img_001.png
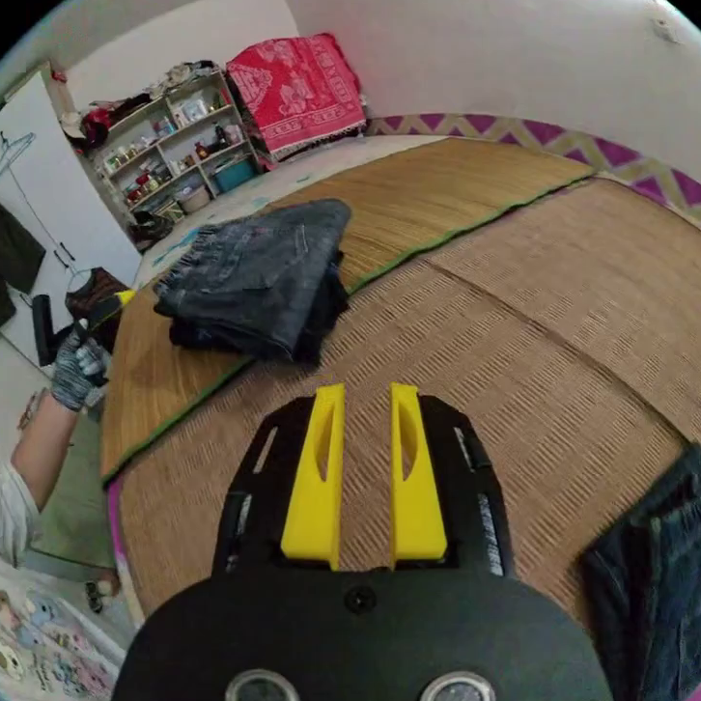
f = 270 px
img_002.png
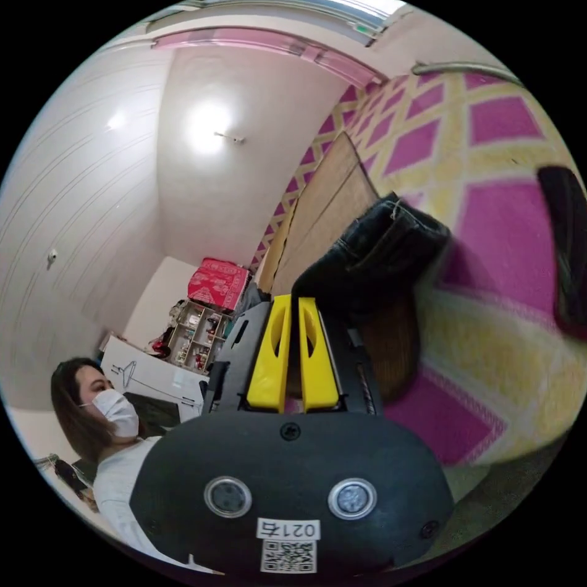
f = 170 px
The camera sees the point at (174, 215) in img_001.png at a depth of 220.7 cm.
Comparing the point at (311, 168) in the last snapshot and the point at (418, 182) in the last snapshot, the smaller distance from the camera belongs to the point at (418, 182) in the last snapshot.
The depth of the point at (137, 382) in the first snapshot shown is 59.2 cm.
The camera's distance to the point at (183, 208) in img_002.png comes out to 262.5 cm.
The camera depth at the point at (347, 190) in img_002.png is 63.7 cm.
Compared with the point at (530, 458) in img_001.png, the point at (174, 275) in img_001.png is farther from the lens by 22.2 cm.
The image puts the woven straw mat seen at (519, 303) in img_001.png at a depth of 43.5 cm.
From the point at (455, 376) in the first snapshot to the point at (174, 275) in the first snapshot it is 56.4 cm.
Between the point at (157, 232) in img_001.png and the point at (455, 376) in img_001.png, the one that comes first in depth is the point at (455, 376) in img_001.png.
